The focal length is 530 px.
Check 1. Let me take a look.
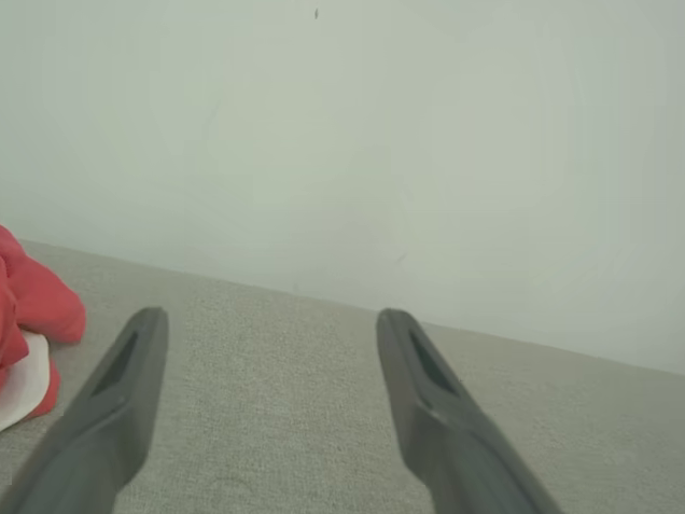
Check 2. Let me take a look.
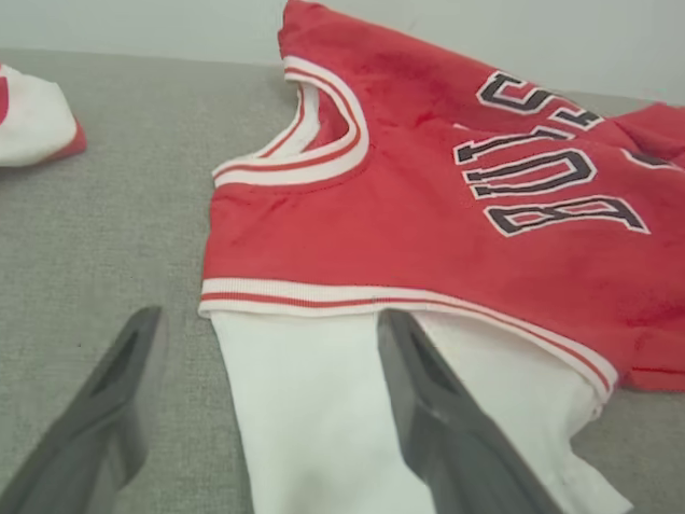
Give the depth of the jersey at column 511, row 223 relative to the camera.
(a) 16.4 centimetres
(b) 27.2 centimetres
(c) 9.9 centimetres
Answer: (b)
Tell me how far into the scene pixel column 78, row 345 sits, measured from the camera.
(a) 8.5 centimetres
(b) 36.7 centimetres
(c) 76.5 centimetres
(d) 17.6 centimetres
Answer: (d)
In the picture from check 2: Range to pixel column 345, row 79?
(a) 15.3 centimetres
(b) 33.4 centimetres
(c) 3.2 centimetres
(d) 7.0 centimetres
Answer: (b)
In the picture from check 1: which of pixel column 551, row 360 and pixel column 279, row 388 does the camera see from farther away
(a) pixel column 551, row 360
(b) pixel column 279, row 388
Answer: (a)
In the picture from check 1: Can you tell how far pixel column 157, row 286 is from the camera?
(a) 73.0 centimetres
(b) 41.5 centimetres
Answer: (b)
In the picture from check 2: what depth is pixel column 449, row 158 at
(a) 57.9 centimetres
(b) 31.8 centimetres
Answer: (b)
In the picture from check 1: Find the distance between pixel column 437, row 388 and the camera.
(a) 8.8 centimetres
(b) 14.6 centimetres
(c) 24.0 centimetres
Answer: (a)
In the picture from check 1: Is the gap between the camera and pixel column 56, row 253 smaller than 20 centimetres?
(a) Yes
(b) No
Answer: (b)
